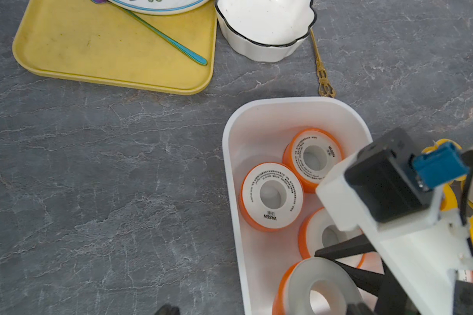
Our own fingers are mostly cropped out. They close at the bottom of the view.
How much do the fingers need to go left or right to get in line with the orange-flanged sealing tape spool at pixel (312, 154) (cm)? 6.3 centimetres right
gripper pushed 40 centimetres where it points... still short of the glossy white storage box at pixel (260, 130)? (Y/N) N
Tool tip moves 10 centimetres along its heading. Still short of the orange-flanged sealing tape spool at pixel (312, 154) afterwards? (Y/N) Y
